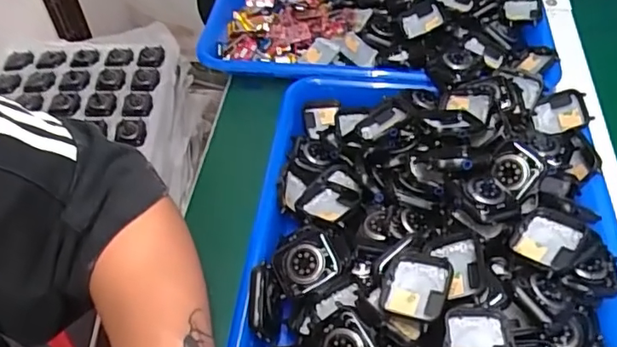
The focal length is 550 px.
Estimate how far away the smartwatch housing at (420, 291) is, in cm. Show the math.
Edges: (381, 279), (448, 292)
Actual span ≈ 4.0 cm
Span in pixels = √((448 − 381)² + (292 − 279)²) = 68 px
Distance from the camera = focal length × actual span / span in pixels = 550 × 4.0 / 68 = 32.4 cm
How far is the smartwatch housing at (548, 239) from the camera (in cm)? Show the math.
Edges: (520, 224), (580, 250)
Actual span ≈ 4.0 cm
Span in pixels = √((580 − 520)² + (250 − 224)²) = 65 px
Distance from the camera = focal length × actual span / span in pixels = 550 × 4.0 / 65 = 33.8 cm
